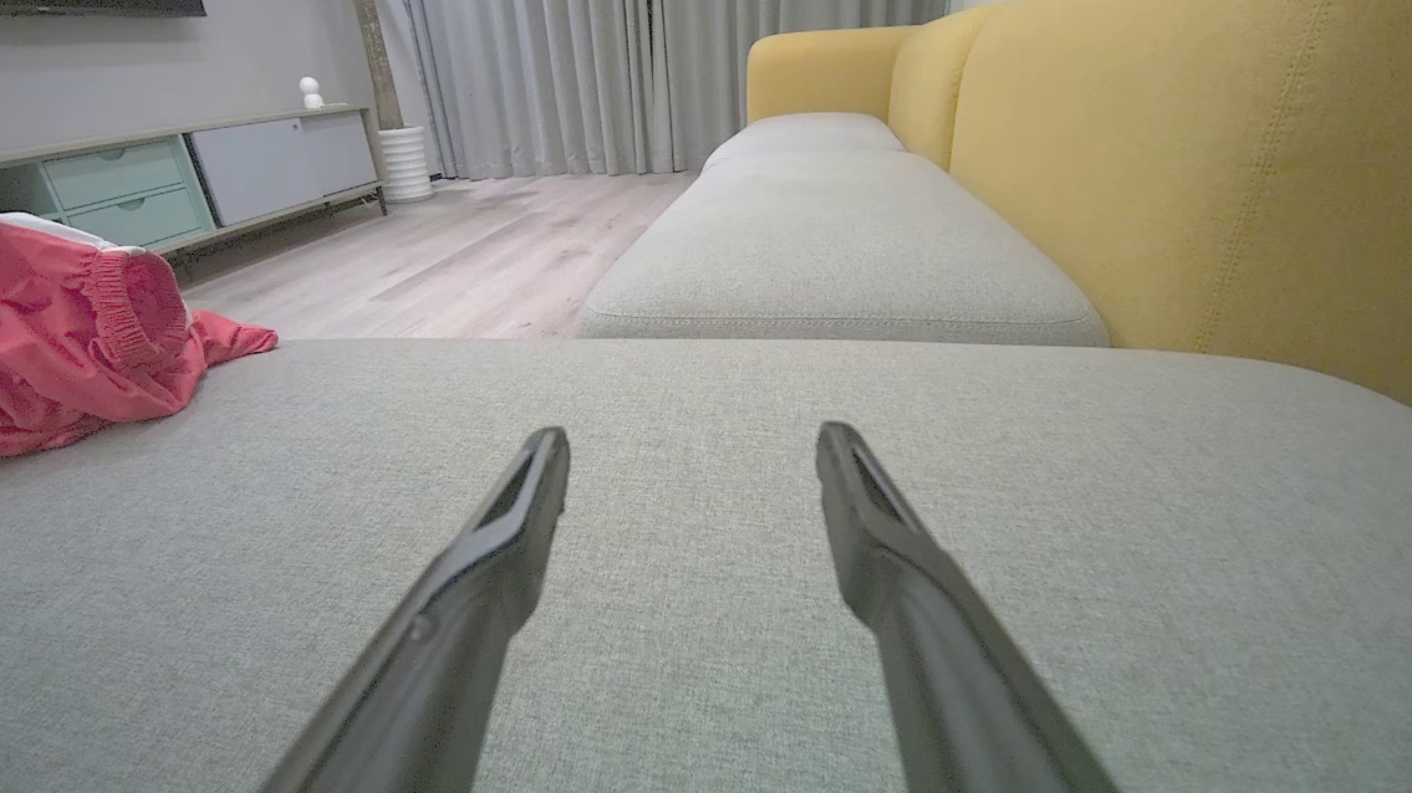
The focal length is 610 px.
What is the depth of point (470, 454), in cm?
32.1
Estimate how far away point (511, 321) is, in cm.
160.7
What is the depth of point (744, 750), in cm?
18.4
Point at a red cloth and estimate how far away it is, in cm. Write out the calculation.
Position in the image: (66, 347)
Edges: (29, 218), (87, 434)
Size in the image = sqrt((87 - 29)^2 + (434 - 218)^2) = 224 px
Actual size ≈ 13.5 cm
Distance = focal length * actual size / size in the image = 610 * 13.5 / 224 = 36.8 cm
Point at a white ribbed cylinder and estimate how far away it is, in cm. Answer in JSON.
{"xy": [409, 188], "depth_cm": 319.1}
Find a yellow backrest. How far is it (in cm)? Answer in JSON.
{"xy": [1216, 111], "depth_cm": 49.4}
